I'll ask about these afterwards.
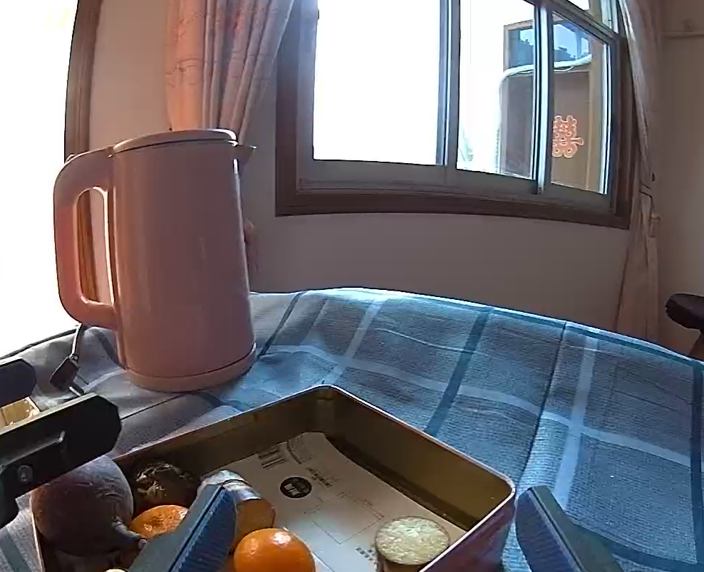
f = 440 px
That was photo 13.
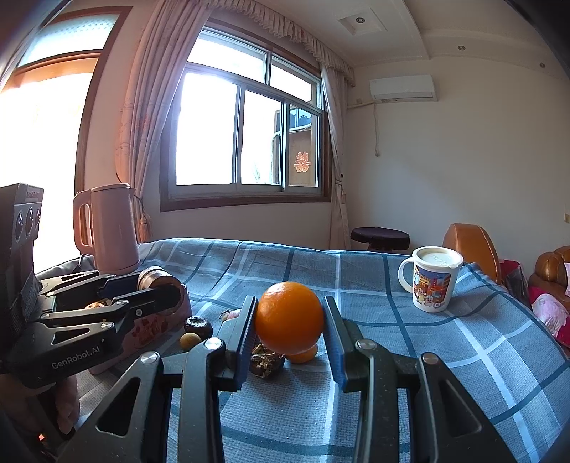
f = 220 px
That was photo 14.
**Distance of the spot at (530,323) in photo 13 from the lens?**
Approximately 371 millimeters.

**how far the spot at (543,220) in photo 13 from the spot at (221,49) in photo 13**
I'd say 1354 millimeters.

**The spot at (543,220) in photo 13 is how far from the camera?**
Roughly 1664 millimeters from the viewpoint.

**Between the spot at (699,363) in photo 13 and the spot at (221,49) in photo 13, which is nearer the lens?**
It looks like the spot at (699,363) in photo 13 is nearer.

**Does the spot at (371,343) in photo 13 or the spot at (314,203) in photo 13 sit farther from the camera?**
The spot at (314,203) in photo 13 is further away.

